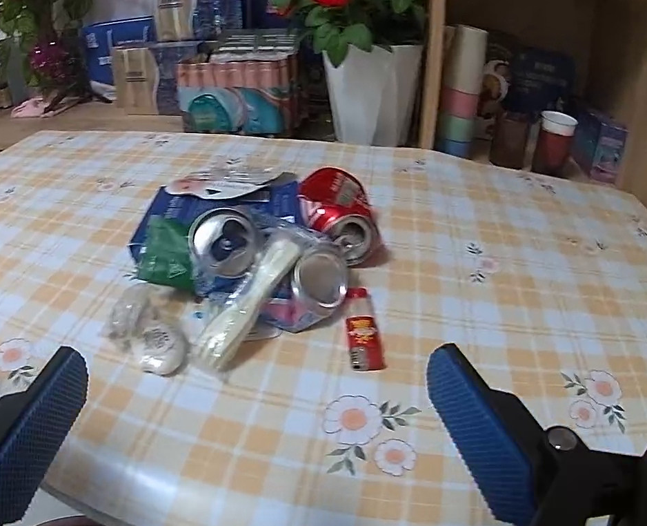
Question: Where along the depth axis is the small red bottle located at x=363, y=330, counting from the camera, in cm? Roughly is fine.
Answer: I'd estimate 32 cm.

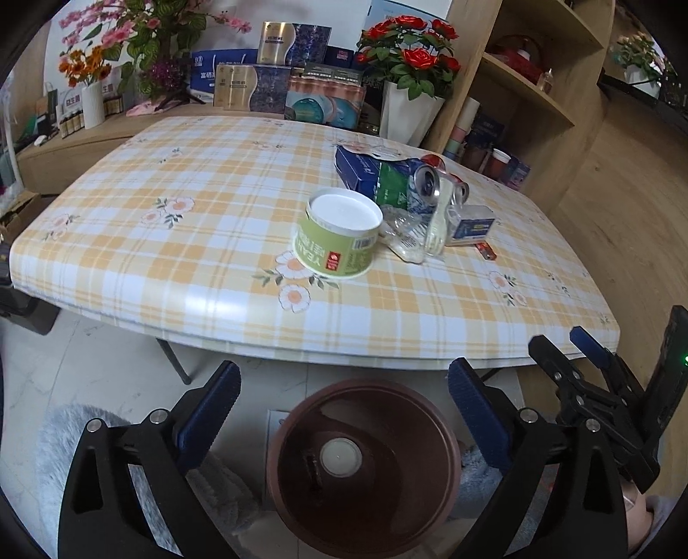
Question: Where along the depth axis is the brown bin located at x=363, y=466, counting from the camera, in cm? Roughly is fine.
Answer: I'd estimate 46 cm.

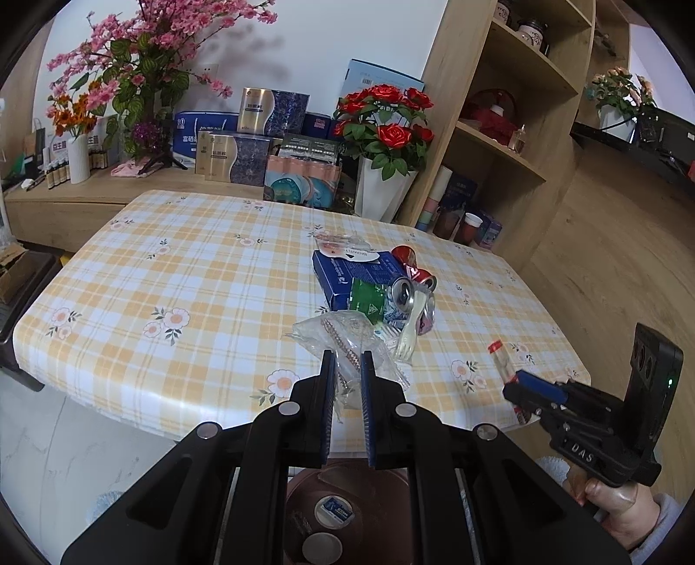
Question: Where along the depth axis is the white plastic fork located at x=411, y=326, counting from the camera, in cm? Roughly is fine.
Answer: I'd estimate 38 cm.

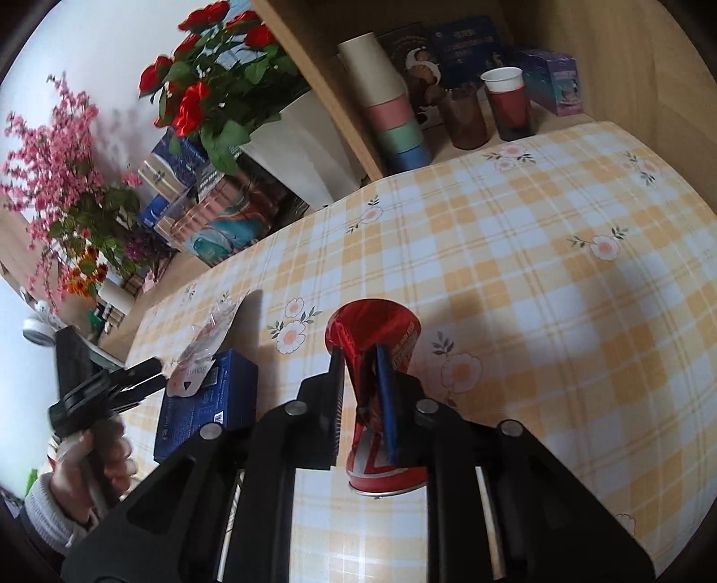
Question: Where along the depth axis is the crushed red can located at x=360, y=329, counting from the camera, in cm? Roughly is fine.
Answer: I'd estimate 11 cm.

